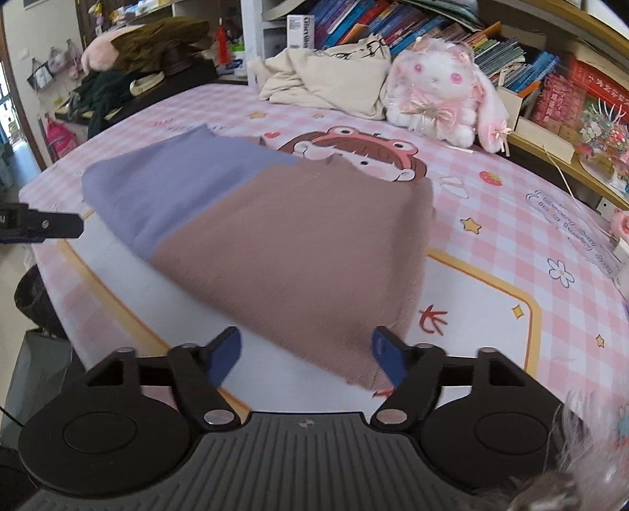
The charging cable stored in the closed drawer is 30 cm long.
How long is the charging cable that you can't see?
The charging cable is 30 cm long.

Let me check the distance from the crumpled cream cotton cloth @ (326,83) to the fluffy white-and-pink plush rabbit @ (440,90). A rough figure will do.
9in

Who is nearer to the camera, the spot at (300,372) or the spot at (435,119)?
the spot at (300,372)

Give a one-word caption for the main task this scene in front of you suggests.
Folding

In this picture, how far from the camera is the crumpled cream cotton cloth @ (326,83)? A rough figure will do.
19in

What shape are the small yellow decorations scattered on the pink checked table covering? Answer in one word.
Star

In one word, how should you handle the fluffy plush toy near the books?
Gently

